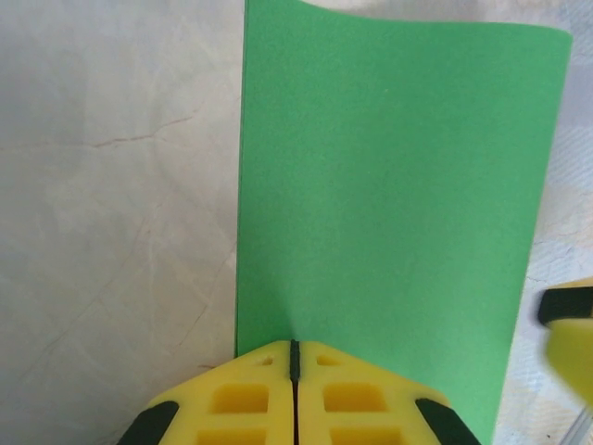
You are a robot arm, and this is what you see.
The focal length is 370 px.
**Question:** Say whether the spot at (80, 385) sits closer to the lens than the spot at (378, 84) does.
**Answer:** Yep.

**Question:** Is it the case that the spot at (450, 69) lies farther from the camera than the spot at (333, 400)?
**Answer:** Yep.

**Question:** what is distance of the spot at (65, 378) to the camera
Roughly is fine.
**Answer:** 6 cm from the camera.

**Question:** Looking from the camera, how much further away is the spot at (583, 188) than the spot at (203, 161)? Roughly is fine.
**Answer:** Depth difference is 17 cm.

